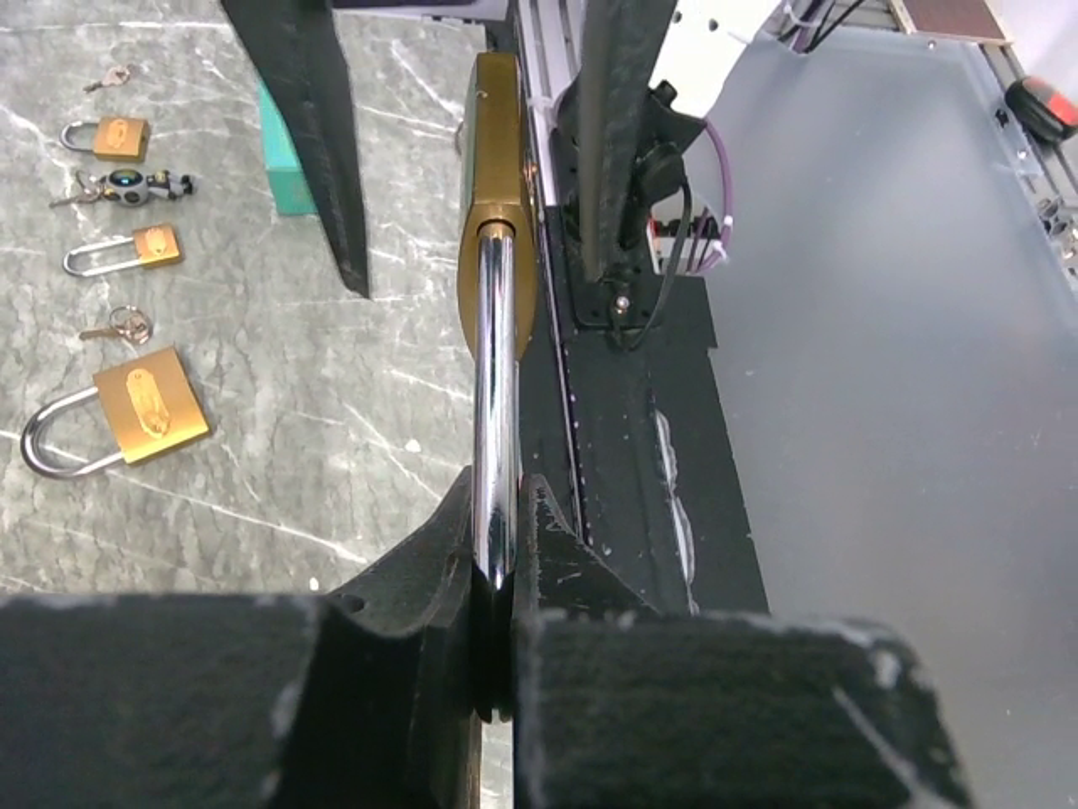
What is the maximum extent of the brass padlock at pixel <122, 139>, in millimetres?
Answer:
68
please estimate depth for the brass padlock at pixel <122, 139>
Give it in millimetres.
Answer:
489
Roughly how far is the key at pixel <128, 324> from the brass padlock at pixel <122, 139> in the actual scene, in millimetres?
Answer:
156
